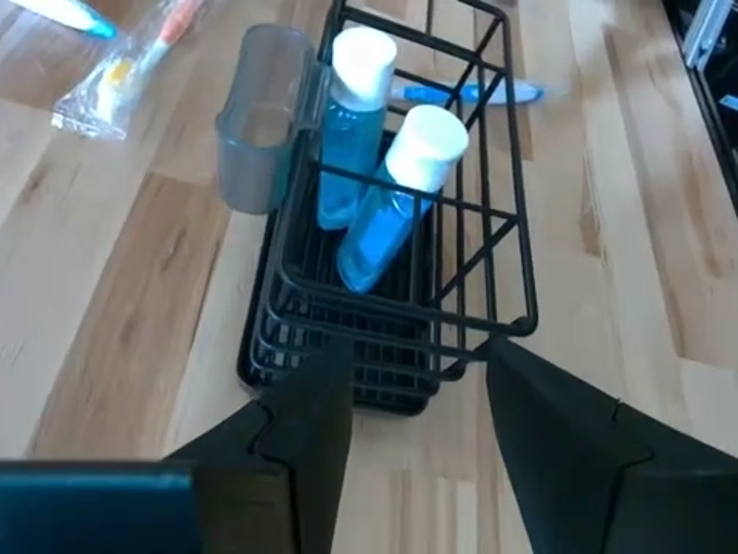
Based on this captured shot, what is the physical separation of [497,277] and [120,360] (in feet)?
0.628

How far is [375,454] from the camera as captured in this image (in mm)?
211

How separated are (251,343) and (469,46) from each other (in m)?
0.291

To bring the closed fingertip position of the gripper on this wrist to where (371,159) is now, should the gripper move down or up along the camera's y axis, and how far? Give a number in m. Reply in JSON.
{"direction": "up", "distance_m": 0.068}

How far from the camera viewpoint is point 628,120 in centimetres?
39.8

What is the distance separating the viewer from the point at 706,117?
0.440 m

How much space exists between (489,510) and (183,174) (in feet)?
0.697

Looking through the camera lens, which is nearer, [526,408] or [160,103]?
[526,408]

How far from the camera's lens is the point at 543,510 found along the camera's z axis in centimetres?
7.8

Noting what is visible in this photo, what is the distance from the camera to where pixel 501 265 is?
0.283 meters

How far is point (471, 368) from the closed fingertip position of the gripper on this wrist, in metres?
0.144

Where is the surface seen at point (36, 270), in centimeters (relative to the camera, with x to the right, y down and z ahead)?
(-13.7, -0.3, 20.5)

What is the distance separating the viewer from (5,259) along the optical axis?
20.3 cm

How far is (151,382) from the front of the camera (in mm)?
198

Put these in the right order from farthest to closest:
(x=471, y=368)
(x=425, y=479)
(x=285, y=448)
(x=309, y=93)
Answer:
(x=471, y=368) > (x=425, y=479) > (x=309, y=93) > (x=285, y=448)

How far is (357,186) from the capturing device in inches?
8.69

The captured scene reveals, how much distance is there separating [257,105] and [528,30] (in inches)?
13.67

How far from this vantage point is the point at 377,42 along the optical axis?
0.575 ft

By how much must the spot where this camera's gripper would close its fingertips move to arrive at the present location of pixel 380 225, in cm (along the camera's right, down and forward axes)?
(-0.7, -4.0, 8.6)

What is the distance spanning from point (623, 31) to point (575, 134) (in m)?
0.187

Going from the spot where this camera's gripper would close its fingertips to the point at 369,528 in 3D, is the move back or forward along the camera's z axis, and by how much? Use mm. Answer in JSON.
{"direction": "forward", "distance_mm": 87}

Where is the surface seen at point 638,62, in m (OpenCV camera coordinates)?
(0.247, -0.196, 0.450)

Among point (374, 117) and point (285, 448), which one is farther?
point (374, 117)

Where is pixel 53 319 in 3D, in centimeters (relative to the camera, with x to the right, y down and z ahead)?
(-12.5, 1.7, 19.8)

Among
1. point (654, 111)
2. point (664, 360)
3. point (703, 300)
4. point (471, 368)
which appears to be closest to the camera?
point (471, 368)

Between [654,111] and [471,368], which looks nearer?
[471,368]

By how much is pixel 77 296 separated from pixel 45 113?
10.0cm
